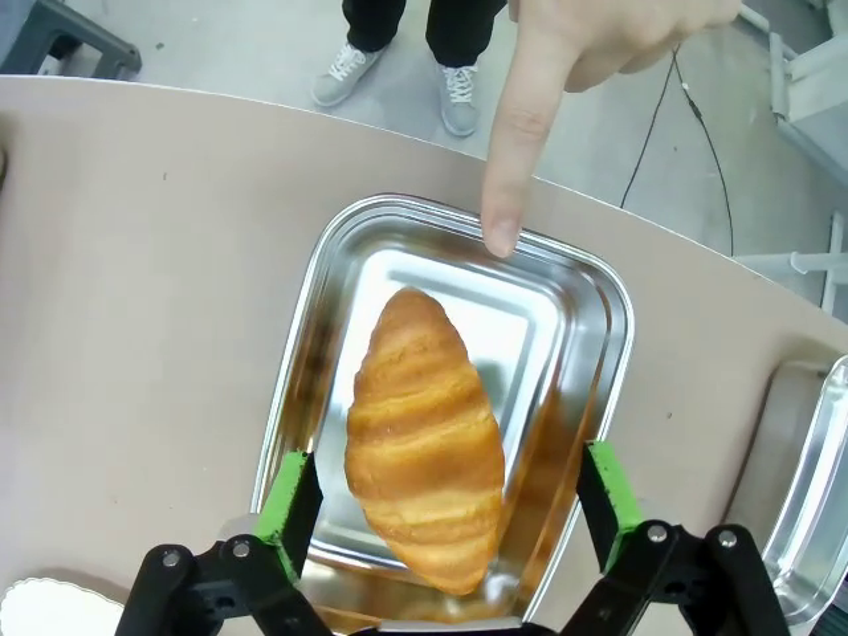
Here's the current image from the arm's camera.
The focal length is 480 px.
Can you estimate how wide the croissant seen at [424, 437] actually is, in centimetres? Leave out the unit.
6.4
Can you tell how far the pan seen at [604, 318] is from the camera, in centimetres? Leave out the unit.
19.1
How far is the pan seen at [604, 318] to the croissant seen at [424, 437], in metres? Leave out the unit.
0.089
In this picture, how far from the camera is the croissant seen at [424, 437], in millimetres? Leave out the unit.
185
